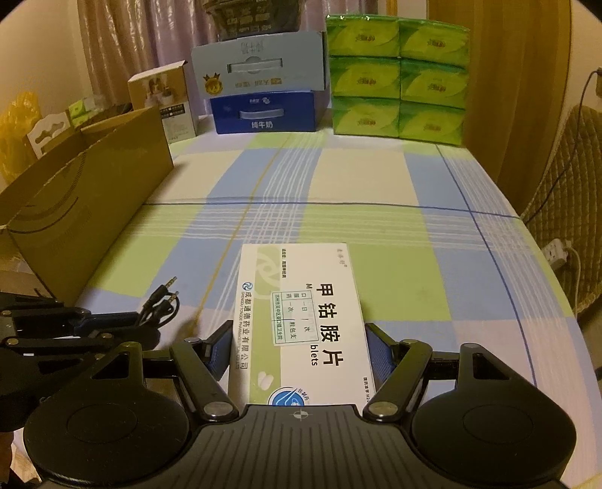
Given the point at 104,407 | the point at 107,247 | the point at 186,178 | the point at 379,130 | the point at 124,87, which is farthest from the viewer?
the point at 124,87

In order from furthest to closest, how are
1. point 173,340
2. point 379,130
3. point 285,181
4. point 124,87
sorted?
1. point 124,87
2. point 379,130
3. point 285,181
4. point 173,340

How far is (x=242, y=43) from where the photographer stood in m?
0.422

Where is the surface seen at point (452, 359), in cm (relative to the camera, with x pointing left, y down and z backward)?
(-5.1, 3.4, -8.1)

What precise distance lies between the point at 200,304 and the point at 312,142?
1.260ft

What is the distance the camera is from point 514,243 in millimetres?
279

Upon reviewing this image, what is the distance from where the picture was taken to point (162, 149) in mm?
426

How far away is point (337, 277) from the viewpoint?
152 mm

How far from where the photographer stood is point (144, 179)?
1.269ft

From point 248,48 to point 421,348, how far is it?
57.6 cm

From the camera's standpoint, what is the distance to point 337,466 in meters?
0.041

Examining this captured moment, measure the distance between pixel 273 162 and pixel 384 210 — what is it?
8.41 inches

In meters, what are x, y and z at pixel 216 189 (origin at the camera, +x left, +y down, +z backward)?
(0.126, -0.107, -0.402)

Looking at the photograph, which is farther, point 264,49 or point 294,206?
point 264,49

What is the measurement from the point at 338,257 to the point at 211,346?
0.290 feet

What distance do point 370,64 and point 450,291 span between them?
419 mm

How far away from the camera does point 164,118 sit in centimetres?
53.1

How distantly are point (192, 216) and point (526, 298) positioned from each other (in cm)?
41.5

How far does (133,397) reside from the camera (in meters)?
0.054

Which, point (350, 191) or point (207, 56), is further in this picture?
point (207, 56)

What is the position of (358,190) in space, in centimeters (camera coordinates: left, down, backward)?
(-8.0, -9.6, -37.2)

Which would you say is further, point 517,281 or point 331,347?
point 517,281

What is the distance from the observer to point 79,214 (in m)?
0.254
